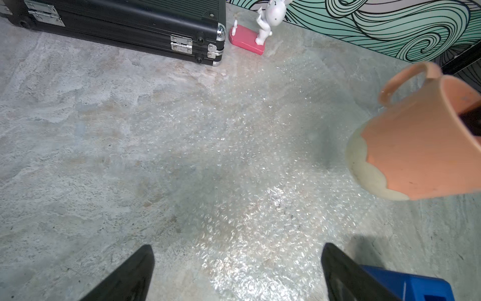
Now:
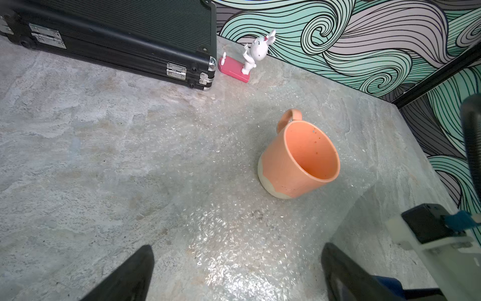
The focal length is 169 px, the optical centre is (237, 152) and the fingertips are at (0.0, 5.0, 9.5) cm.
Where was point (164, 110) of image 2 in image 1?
[170, 90]
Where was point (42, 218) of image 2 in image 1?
[51, 204]
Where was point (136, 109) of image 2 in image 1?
[140, 89]
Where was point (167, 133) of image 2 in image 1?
[174, 115]
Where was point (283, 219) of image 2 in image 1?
[305, 207]
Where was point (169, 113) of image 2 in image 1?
[176, 92]
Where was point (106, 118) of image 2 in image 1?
[110, 100]
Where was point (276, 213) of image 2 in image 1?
[296, 201]
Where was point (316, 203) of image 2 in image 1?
[342, 189]
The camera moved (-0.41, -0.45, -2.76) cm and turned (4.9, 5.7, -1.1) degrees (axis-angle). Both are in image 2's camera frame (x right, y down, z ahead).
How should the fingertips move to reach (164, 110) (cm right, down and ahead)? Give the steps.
Match in image 1: (170, 90)
Lens distortion: small
Without the rotation = (170, 90) rotated by (-4.9, -5.7, 1.1) degrees = (153, 102)
Shift in x = 153 - 164 = -11 px
Pixels from centre = 153 - 237 = -84 px
Depth = (focal length * move right - pixels from centre * move ahead) / shift = (169 * (-0.41) - (-84) * (-2.76)) / (-11) = (-69.29 - 231.84) / (-11) = -301.13 / (-11) = 27.4 cm
Right of the camera ~ -11.9 cm
Down from the camera ~ -6.4 cm
From the fingertips = (right, down, depth) - fingertips = (-11.9, -6.4, 27.4) - (0.0, 5.0, 9.5) = (-11.9, -11.4, 17.9) cm
Would the fingertips close on that exact spot? no
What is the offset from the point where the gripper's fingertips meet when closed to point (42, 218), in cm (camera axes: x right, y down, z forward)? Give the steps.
Match in image 1: (51, 204)
Lens distortion: small
Without the rotation = (51, 204) rotated by (-4.9, -5.7, 1.1) degrees = (0, 224)
Shift in x = 0 - 42 = -42 px
Pixels from centre = 0 - 237 = -237 px
Depth = (focal length * move right - pixels from centre * move ahead) / shift = (169 * (-0.41) - (-237) * (-2.76)) / (-42) = (-69.29 - 654.12) / (-42) = -723.41 / (-42) = 17.2 cm
Right of the camera ~ -20.0 cm
Down from the camera ~ 6.2 cm
From the fingertips = (right, down, depth) - fingertips = (-20.0, 6.2, 17.2) - (0.0, 5.0, 9.5) = (-20.0, 1.2, 7.7) cm
Would the fingertips close on that exact spot? no
